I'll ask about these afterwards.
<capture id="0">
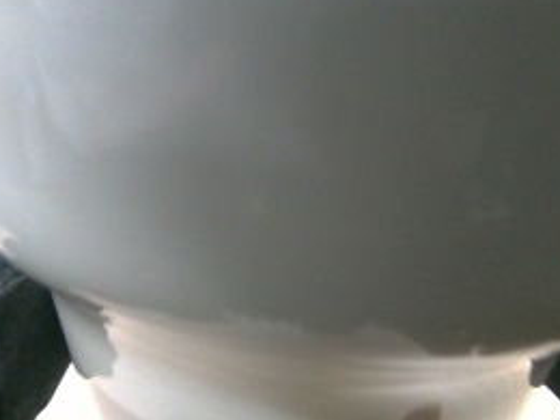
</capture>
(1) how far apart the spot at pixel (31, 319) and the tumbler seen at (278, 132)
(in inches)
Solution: 2.2 inches
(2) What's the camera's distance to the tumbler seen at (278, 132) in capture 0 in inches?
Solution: 1.7 inches
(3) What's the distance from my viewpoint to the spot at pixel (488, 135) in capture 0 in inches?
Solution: 1.7 inches
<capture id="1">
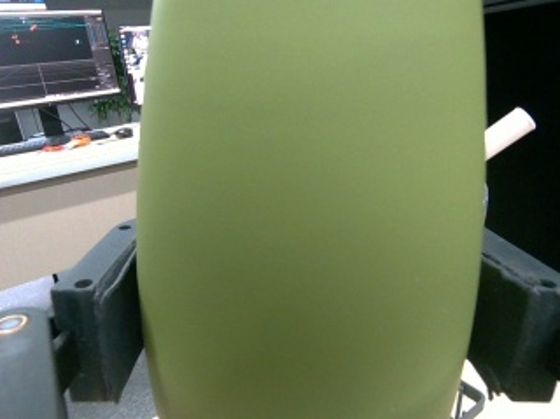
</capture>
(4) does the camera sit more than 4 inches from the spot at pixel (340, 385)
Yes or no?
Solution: no
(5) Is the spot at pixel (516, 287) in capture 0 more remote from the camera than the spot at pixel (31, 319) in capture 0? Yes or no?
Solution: no
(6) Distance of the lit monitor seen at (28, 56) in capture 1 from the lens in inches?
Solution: 56.6 inches
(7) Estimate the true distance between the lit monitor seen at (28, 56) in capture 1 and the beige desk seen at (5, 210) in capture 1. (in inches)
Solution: 25.9 inches
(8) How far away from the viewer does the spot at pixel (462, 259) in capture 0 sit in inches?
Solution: 1.9 inches
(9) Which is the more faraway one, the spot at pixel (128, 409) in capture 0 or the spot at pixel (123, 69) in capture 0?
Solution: the spot at pixel (128, 409) in capture 0
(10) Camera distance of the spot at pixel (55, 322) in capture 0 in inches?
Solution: 3.1 inches
